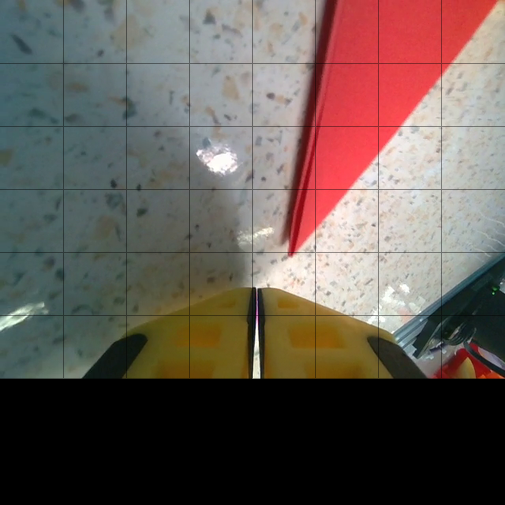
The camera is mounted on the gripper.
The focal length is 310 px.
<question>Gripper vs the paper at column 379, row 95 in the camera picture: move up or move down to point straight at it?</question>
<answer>Up.</answer>
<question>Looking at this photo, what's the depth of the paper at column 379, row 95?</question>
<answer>8.6 centimeters.</answer>
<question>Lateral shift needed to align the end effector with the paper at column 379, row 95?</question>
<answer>Right by 3.4 centimeters.</answer>
